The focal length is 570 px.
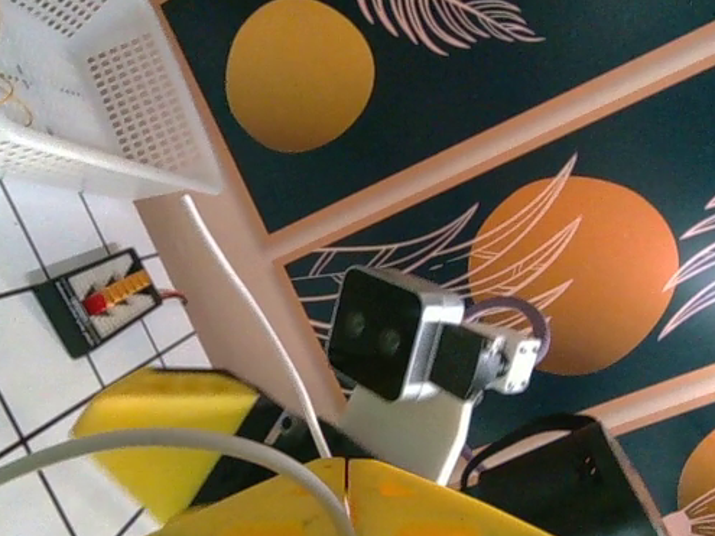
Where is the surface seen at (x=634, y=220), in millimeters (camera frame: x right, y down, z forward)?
(309, -53, 650)

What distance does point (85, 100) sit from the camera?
630 mm

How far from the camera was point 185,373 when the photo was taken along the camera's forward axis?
0.206 meters

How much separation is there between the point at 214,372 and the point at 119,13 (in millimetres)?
573

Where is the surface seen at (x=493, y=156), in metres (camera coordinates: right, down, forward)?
(0.154, -0.126, 0.661)

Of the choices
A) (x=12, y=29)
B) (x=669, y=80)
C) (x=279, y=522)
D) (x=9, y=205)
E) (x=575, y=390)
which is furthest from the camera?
(x=575, y=390)

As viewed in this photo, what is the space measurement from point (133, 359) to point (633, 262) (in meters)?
0.545

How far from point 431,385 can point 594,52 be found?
563 mm

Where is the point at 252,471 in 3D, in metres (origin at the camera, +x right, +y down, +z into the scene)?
(-0.038, 0.074, 0.203)

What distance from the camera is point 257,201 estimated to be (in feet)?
2.311

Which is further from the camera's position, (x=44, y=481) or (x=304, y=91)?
(x=304, y=91)

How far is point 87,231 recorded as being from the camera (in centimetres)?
54.2

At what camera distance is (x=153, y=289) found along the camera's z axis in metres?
0.577

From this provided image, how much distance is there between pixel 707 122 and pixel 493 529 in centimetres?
68.6

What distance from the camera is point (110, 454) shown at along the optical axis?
17.2cm

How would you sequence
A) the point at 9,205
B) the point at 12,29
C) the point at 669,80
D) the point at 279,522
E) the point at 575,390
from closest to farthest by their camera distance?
the point at 279,522 < the point at 9,205 < the point at 12,29 < the point at 669,80 < the point at 575,390

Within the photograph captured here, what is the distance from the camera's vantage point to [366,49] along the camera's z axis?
66.3 cm

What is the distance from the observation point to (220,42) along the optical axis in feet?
2.244

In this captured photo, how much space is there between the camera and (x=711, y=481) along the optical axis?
0.681 m

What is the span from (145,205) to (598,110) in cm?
53.1

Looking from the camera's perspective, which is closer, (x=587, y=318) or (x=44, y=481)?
(x=44, y=481)

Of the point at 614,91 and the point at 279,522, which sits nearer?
the point at 279,522

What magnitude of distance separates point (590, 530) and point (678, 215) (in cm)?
52.6
